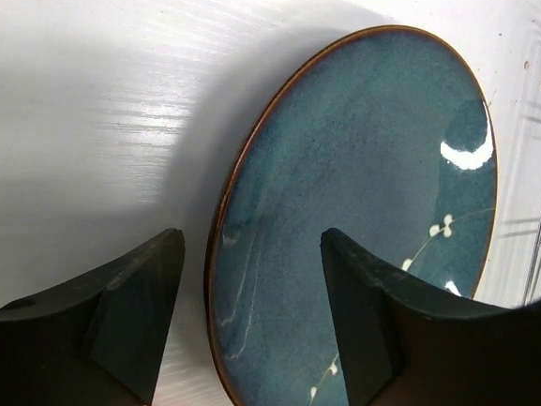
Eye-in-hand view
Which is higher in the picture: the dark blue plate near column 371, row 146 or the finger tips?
the dark blue plate near column 371, row 146

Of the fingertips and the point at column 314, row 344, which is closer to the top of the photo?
the fingertips

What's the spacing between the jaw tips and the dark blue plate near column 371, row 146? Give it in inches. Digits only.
3.4

